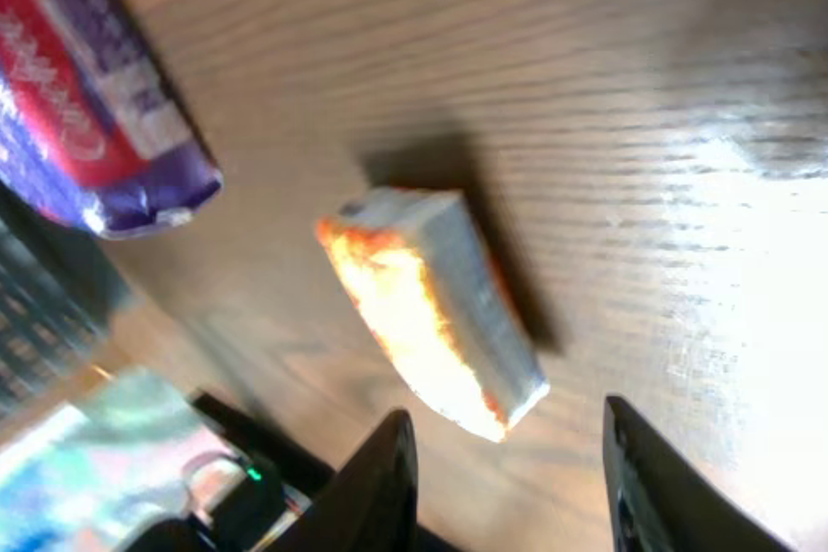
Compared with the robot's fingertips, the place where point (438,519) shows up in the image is lower.
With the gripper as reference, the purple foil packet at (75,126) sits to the left.
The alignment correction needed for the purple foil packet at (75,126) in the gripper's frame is 6.2 inches left and 1.1 inches up.
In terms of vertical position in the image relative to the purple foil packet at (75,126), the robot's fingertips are further down.
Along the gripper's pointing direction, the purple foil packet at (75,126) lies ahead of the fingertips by 5.2 inches.
